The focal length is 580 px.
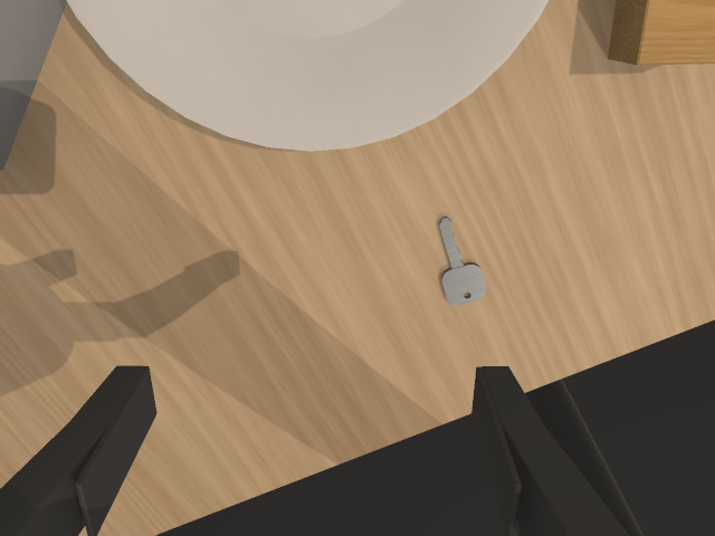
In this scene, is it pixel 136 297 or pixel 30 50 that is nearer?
pixel 30 50

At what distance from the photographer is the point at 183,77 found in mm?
262

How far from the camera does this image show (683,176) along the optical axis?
294 millimetres

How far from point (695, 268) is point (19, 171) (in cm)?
36.2

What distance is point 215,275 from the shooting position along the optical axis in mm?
322

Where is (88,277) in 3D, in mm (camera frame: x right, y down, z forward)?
(-150, 5, 324)

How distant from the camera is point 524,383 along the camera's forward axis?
1.141 feet

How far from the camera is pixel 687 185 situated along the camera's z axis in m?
0.30

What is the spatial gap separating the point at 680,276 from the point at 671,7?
14.7 cm

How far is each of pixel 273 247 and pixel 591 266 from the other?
17.4 cm

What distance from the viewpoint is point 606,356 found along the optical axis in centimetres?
33.9

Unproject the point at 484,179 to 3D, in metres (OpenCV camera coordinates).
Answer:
(0.065, -0.045, 0.297)

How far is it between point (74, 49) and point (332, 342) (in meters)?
0.20

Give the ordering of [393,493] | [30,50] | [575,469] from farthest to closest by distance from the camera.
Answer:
[393,493] → [30,50] → [575,469]

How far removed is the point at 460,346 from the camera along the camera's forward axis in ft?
1.11

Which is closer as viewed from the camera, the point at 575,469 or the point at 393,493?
the point at 575,469

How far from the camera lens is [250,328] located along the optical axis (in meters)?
0.34

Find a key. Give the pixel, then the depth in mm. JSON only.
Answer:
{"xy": [459, 271], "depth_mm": 315}

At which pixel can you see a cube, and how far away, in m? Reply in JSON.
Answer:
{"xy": [663, 32], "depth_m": 0.236}
